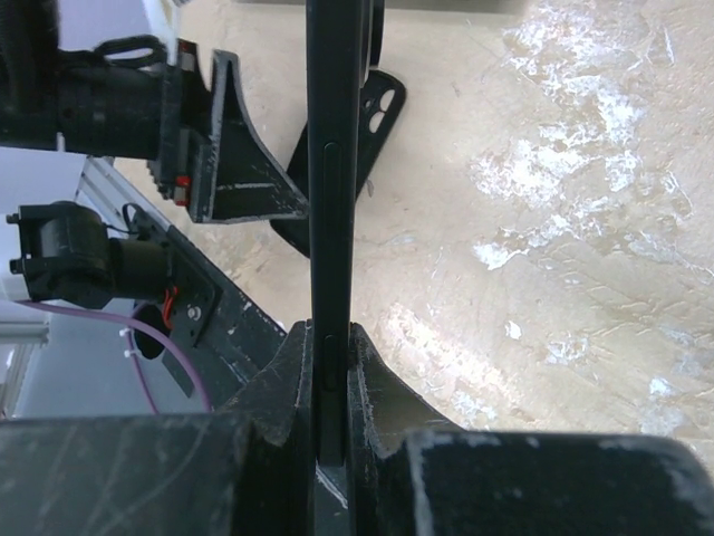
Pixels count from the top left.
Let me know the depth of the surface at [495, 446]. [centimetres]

~3.3cm

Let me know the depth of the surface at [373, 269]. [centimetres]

~35.9cm

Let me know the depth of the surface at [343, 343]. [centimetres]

~10.3cm

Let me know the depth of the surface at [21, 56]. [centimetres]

~22.5cm

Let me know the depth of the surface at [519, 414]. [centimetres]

~28.4cm

